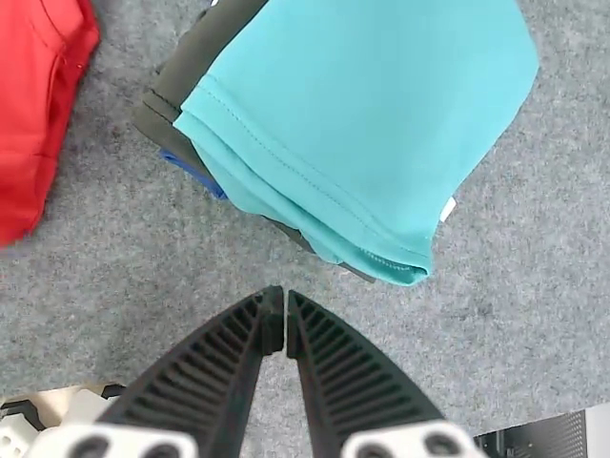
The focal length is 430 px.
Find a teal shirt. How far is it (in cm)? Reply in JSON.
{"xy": [341, 118], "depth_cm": 19.6}
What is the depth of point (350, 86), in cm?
19.5
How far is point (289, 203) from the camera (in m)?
0.197
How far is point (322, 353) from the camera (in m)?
0.104
